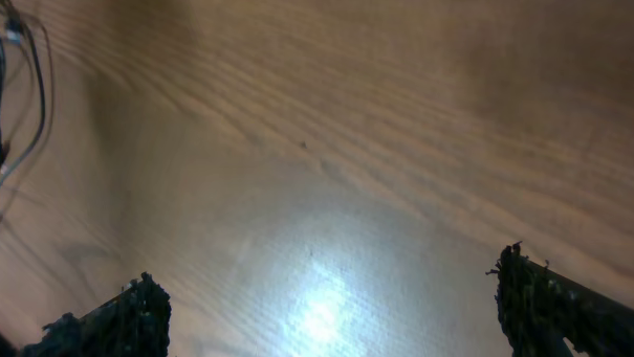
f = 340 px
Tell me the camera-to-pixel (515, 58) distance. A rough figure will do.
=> Roughly 25 centimeters.
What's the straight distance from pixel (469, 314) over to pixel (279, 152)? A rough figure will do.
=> Roughly 21 centimeters.
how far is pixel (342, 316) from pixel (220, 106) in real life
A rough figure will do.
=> Roughly 23 centimeters.
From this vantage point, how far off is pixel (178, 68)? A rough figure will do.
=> Roughly 36 centimeters.
